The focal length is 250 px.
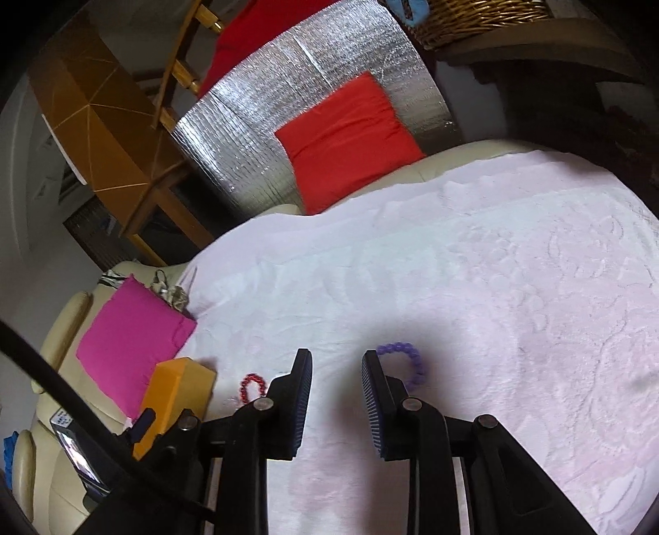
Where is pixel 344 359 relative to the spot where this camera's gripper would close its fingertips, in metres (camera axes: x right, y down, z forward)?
(0.011, 0.040, 0.143)

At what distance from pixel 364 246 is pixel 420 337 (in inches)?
8.05

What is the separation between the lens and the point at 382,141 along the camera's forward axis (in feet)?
2.093

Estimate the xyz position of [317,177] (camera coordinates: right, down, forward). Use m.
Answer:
(-0.050, -0.351, 0.737)

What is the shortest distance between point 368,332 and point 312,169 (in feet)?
2.104

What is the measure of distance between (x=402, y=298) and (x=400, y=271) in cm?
4.8

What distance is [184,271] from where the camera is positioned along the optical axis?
2.659 ft

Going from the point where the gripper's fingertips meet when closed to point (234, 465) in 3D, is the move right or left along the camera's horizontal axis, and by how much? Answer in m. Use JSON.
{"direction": "left", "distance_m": 0.027}

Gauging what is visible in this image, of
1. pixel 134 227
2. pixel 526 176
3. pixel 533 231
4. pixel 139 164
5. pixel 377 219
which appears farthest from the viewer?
pixel 134 227

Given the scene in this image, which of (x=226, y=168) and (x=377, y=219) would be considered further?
(x=226, y=168)

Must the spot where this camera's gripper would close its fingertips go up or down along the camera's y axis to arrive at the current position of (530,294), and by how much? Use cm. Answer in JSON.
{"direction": "up", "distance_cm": 3.3}

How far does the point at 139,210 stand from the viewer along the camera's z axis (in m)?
0.843

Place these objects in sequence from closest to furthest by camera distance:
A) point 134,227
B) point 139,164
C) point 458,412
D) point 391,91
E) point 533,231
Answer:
point 458,412, point 533,231, point 391,91, point 139,164, point 134,227

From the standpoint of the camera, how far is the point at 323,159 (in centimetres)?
72.0

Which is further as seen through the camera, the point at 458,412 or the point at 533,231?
the point at 533,231

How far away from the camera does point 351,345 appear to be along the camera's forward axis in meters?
0.282

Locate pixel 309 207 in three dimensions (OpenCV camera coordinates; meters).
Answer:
(-0.075, -0.260, 0.764)

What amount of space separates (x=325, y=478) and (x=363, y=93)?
3.049 feet

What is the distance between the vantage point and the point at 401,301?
28.2 centimetres

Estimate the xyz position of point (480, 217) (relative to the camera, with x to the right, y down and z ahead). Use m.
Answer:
(0.199, -0.099, 0.292)

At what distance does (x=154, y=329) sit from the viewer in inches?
23.62

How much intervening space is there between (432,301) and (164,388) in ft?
1.871

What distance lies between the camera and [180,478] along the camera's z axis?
0.043 meters

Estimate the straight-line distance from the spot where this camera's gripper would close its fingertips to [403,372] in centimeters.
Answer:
12.2

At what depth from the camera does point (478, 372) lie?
0.608 feet

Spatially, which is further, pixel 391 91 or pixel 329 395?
pixel 391 91

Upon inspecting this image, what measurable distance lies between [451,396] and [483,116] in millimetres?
993
